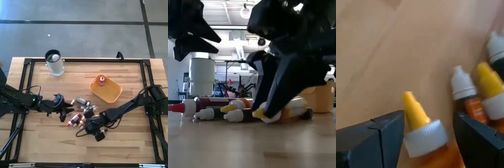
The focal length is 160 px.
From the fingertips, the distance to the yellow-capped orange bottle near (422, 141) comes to 1.9 cm.
